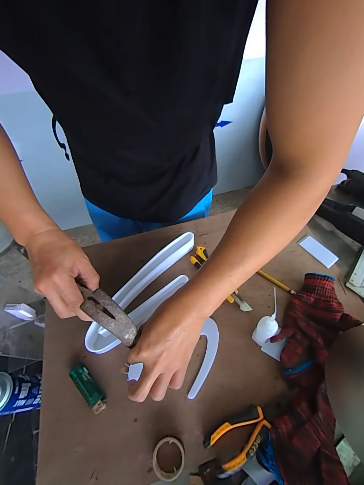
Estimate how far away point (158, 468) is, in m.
0.295
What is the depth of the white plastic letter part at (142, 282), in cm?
42.5
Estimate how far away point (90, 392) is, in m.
0.349
